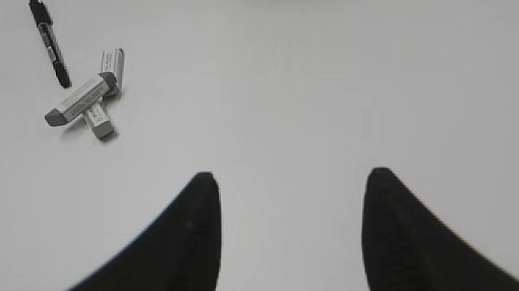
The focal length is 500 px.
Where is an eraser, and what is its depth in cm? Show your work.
Location: (103, 82)
Endpoints: (50, 124), (113, 74)
Apparent size = sqrt((113 - 50)^2 + (124 - 74)^2) = 80 px
Real size ≈ 6.4 cm
Distance from the camera = focal length * real size / apparent size = 500 * 6.4 / 80 = 40.0 cm
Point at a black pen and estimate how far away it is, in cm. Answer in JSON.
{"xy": [42, 16], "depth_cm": 51.2}
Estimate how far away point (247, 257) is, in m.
0.344
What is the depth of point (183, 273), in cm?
8.6
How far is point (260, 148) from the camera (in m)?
0.398
